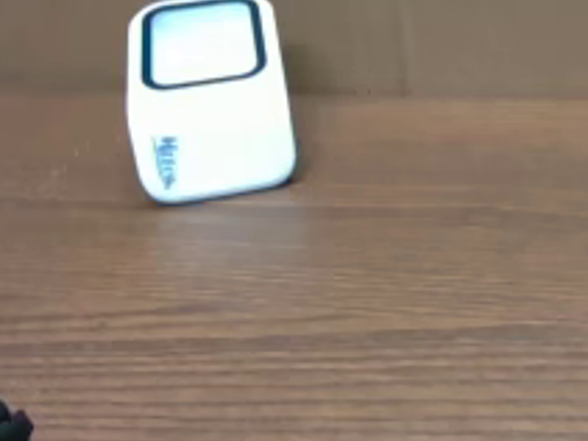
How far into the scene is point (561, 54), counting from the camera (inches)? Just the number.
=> 23.5
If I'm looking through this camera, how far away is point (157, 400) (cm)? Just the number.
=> 41.2
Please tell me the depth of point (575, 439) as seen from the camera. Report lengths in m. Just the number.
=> 0.343
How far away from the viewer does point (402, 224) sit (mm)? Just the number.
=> 502
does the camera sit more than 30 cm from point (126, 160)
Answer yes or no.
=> Yes
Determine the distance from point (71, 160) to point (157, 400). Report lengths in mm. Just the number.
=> 272
